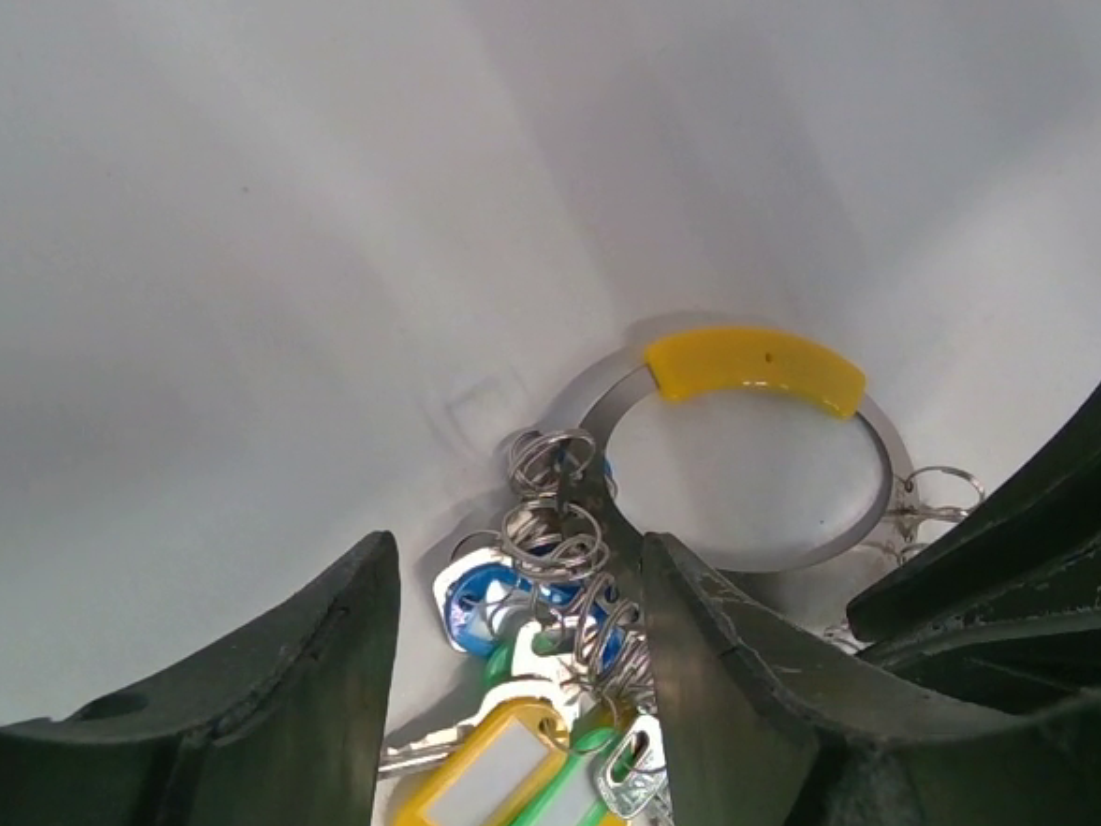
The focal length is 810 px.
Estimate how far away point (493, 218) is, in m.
0.199
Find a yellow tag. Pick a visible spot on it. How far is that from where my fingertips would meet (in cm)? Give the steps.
Where the fingertips would meet: at (519, 550), depth ~ 14.9 cm
Yellow tag: at (504, 763), depth ~ 19.0 cm
Ahead = object depth - fingertip depth = 19.0 - 14.9 = 4.1 cm
Right of the fingertips ~ -0.4 cm
Down from the fingertips ~ 5.5 cm
Total distance = sqrt(ahead**2 + right**2 + down**2) = sqrt(4.1**2 + (-0.4)**2 + 5.5**2) = 6.9 cm
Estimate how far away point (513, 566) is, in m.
0.197
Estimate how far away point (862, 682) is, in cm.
8.0
